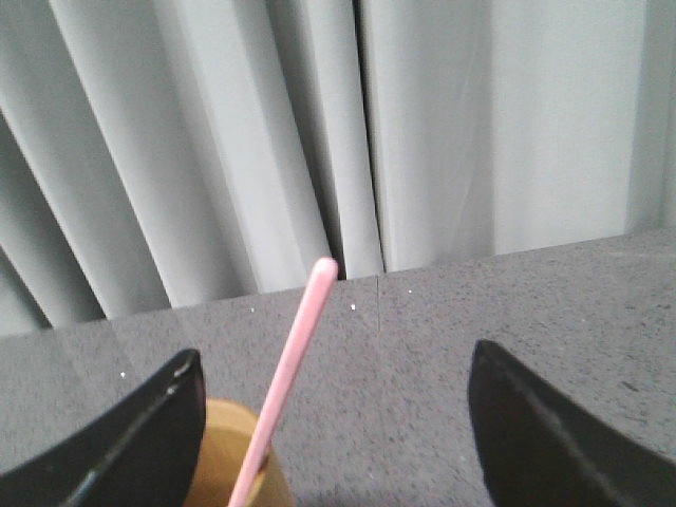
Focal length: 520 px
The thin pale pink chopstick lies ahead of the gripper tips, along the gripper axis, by 41 millimetres.
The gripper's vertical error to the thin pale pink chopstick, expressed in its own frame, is 9 millimetres up.
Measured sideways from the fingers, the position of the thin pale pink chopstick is 6 millimetres to the left.
